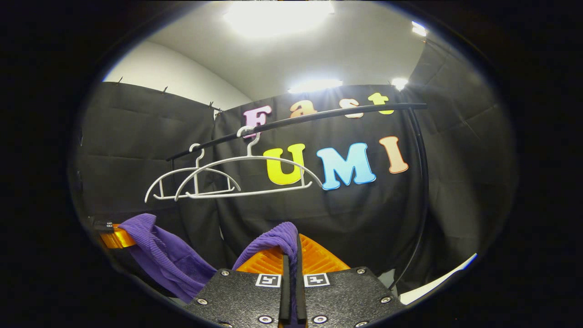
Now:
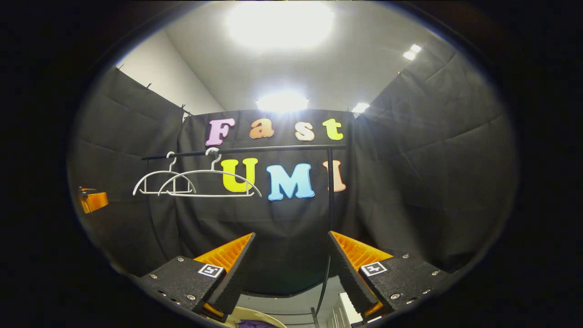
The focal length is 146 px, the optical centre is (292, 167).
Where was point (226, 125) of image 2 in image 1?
[262, 114]
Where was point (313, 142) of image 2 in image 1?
[363, 118]
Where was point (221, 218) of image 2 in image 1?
[269, 217]
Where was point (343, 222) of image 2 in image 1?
[406, 209]
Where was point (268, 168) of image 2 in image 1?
[318, 153]
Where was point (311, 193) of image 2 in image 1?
[372, 177]
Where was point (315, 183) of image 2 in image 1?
[375, 165]
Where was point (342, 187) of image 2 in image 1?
[404, 166]
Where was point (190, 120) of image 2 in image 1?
[222, 116]
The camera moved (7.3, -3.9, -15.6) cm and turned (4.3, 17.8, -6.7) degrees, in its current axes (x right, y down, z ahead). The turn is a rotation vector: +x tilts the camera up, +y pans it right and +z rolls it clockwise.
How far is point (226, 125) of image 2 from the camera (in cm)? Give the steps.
Match in image 1: (262, 114)
Lens distortion: too large to triangulate
Depth ≈ 126.7 cm
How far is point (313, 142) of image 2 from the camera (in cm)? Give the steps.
Match in image 1: (363, 118)
Lens distortion: too large to triangulate
Depth ≈ 127.5 cm
